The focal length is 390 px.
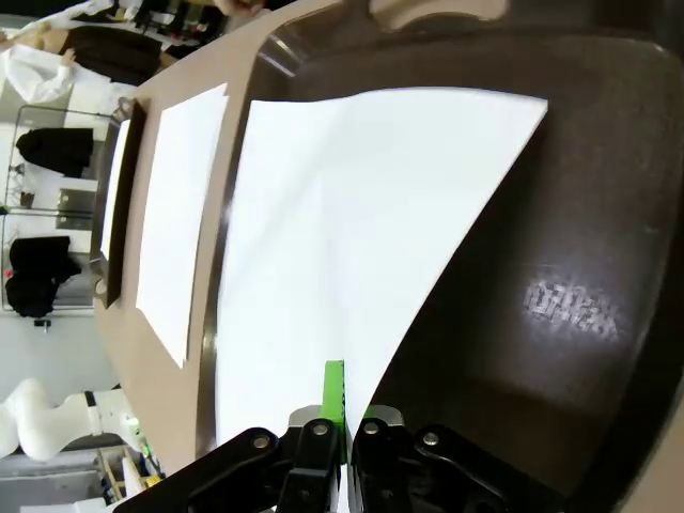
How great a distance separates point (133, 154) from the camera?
58.6 cm

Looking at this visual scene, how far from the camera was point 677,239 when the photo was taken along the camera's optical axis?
0.096 metres

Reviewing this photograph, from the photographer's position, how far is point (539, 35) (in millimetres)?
129

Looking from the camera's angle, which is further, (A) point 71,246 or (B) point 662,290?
(A) point 71,246

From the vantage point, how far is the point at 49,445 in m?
0.641

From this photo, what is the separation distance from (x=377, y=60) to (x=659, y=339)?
19.4 cm

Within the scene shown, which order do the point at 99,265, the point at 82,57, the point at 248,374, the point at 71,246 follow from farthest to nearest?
the point at 71,246, the point at 82,57, the point at 99,265, the point at 248,374

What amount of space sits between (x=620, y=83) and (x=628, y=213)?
51mm

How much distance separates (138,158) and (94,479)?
15.602 ft

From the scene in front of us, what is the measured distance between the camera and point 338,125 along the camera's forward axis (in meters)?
0.213

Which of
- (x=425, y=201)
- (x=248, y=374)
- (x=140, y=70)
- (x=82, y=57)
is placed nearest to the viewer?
(x=425, y=201)

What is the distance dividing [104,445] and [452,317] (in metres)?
4.573

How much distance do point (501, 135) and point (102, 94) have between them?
451.3 centimetres

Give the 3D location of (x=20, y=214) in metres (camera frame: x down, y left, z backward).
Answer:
(-0.576, 3.446, -3.047)

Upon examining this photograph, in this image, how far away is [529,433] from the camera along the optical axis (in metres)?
0.133

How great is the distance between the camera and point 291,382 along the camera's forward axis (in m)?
0.231

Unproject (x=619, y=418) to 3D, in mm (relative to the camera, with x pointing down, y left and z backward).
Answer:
(54, -100, -107)

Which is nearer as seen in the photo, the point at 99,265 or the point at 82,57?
the point at 99,265

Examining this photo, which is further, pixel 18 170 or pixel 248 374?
pixel 18 170

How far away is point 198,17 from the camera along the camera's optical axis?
2399 mm

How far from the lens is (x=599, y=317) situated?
11.7 centimetres

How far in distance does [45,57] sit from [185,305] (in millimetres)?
2078

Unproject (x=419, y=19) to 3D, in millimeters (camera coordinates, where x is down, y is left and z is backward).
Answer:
(-131, -40, -172)
